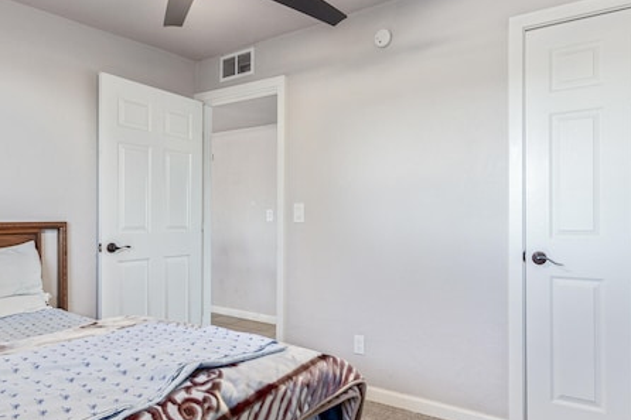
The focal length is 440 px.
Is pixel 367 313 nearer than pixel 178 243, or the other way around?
pixel 367 313

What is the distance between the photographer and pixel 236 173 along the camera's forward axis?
521cm

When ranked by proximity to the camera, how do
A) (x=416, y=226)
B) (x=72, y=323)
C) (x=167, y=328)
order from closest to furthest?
1. (x=167, y=328)
2. (x=72, y=323)
3. (x=416, y=226)

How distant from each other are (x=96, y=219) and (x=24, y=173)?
53 cm

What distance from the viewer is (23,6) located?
2769mm

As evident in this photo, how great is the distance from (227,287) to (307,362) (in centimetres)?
399

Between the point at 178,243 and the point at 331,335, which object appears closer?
the point at 331,335

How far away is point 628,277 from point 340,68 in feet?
6.55

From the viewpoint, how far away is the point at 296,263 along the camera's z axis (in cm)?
306

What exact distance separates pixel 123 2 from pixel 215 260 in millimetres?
3287

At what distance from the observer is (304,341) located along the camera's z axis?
3007mm

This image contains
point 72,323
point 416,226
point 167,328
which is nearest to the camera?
point 167,328

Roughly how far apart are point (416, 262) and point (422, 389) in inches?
29.2

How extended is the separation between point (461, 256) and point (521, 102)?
86 centimetres

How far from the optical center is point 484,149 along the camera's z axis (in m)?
2.32

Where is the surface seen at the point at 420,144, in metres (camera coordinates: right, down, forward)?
(0.62, -0.38, 2.53)

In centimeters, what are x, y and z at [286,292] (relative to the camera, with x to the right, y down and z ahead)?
(-20, 59, 311)

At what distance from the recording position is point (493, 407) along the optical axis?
2261mm

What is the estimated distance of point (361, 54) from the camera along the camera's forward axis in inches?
110

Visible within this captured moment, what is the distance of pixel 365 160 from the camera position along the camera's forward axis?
276 centimetres

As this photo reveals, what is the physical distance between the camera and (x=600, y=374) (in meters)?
1.99

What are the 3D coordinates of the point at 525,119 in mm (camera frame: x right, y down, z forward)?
(1067, -458, 2189)

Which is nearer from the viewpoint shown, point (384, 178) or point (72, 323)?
point (72, 323)
